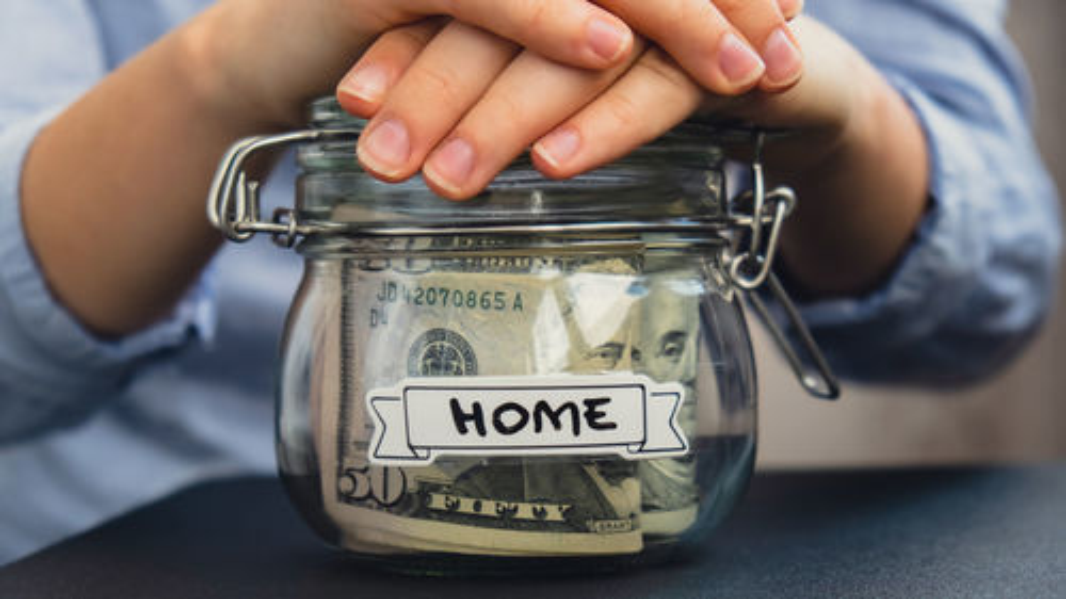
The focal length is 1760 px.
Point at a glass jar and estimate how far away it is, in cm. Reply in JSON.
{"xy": [514, 352], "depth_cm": 38.0}
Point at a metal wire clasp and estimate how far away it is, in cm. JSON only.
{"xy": [762, 273], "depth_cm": 42.2}
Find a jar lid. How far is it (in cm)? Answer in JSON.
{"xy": [514, 188], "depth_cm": 39.3}
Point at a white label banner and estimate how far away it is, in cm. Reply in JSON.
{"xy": [525, 418], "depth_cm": 37.1}
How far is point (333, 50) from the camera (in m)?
0.414
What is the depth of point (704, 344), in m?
0.413
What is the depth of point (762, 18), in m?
0.399
